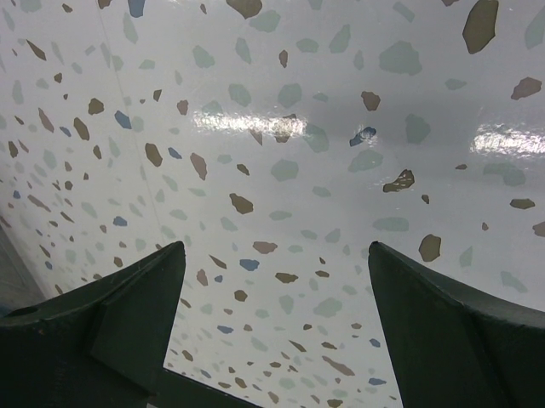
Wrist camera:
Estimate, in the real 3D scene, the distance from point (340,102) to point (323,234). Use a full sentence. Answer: The actual distance between point (340,102) and point (323,234) is close to 8.9 cm.
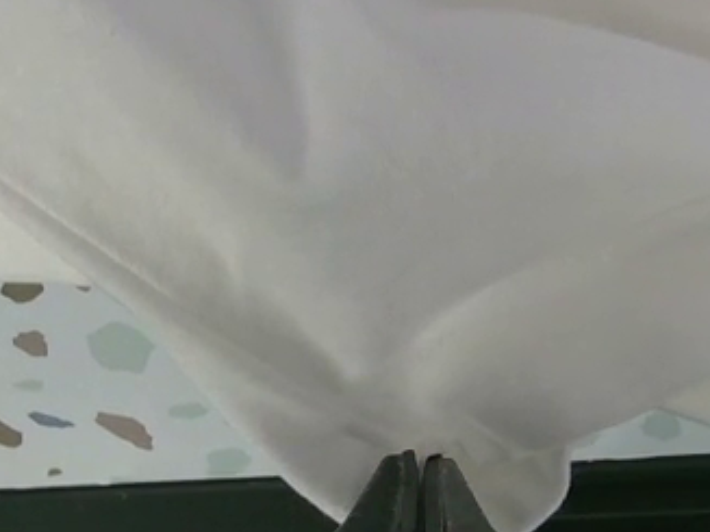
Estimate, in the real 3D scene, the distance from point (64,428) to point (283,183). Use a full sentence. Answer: The actual distance between point (64,428) and point (283,183) is close to 13.0 cm.
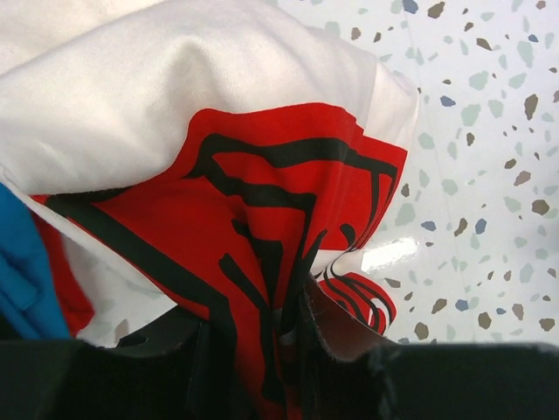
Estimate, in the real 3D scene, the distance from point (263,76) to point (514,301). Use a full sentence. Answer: The actual distance between point (263,76) and point (514,301) is close to 37.1 cm.
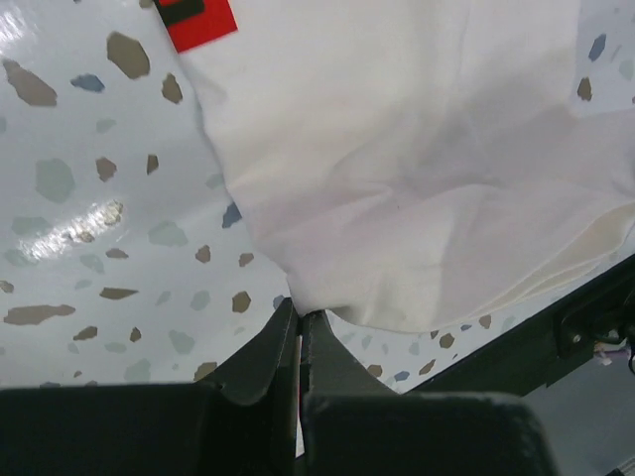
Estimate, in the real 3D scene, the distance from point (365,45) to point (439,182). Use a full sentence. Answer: The actual distance between point (365,45) and point (439,182) is close to 9.4 cm.
